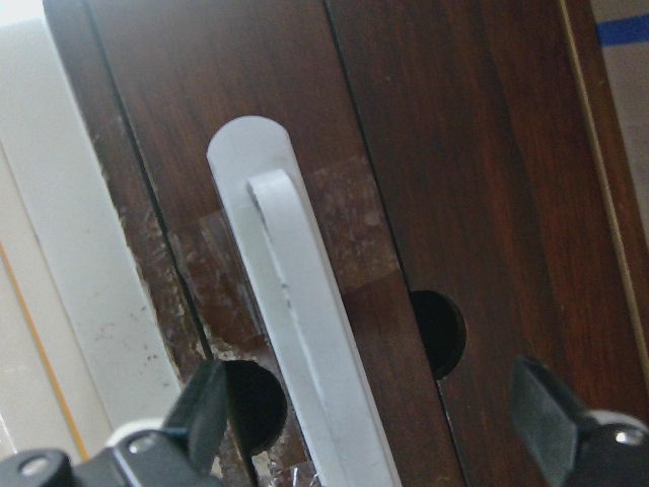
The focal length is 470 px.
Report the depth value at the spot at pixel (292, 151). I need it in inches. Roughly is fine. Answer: approx. 7 inches
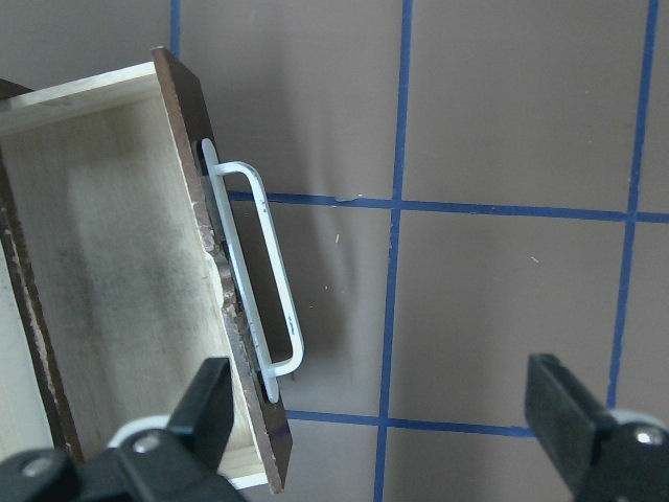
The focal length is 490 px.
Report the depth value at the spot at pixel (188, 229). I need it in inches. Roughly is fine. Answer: approx. 16 inches
